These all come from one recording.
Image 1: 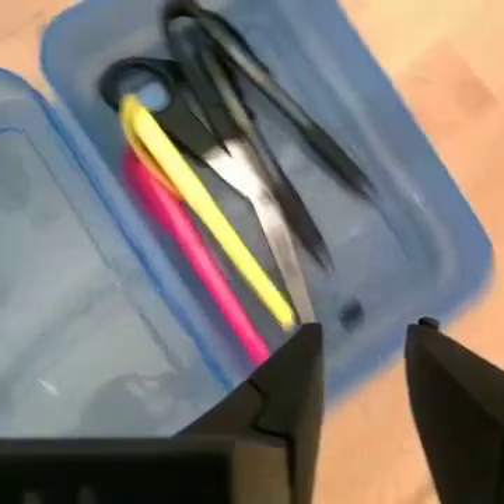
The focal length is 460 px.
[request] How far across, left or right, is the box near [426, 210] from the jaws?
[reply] Right: 5.1 centimetres
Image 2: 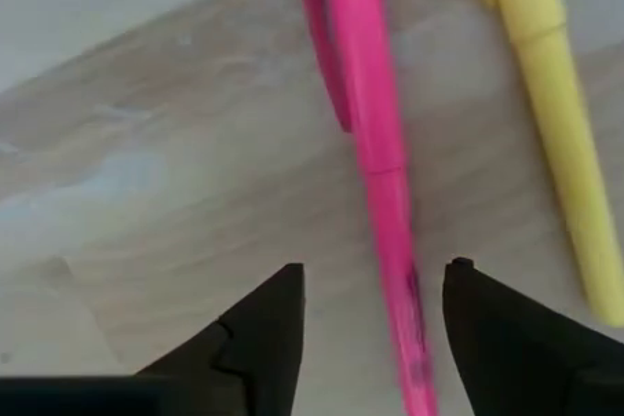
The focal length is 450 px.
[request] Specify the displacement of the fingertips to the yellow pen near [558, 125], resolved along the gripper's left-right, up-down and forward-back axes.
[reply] Right: 4.8 centimetres, then up: 3.4 centimetres, then forward: 1.4 centimetres
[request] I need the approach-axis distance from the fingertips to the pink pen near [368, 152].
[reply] Approximately 1.7 centimetres
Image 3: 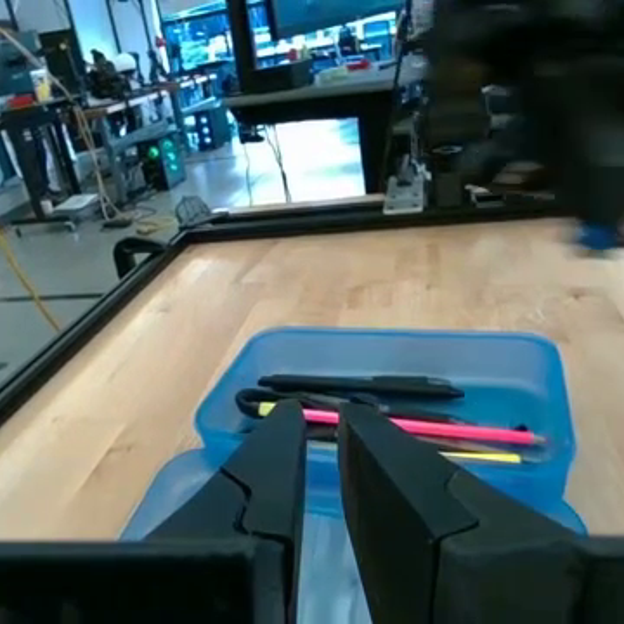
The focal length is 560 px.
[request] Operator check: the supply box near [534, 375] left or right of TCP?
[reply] Right
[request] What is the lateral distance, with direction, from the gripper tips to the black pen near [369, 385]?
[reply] Right: 6.8 centimetres
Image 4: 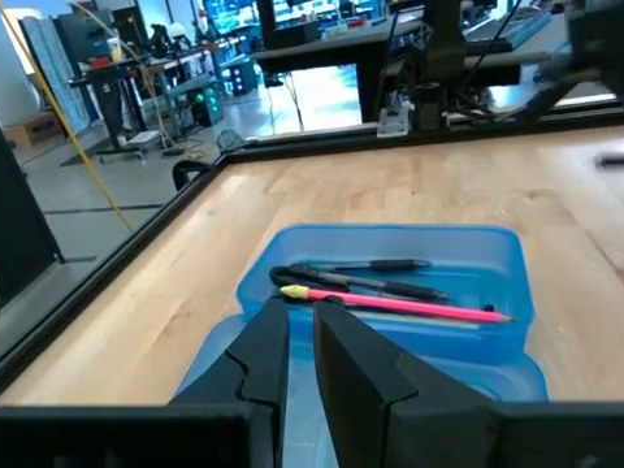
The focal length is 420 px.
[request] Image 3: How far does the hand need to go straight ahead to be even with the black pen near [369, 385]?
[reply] Approximately 27.3 centimetres
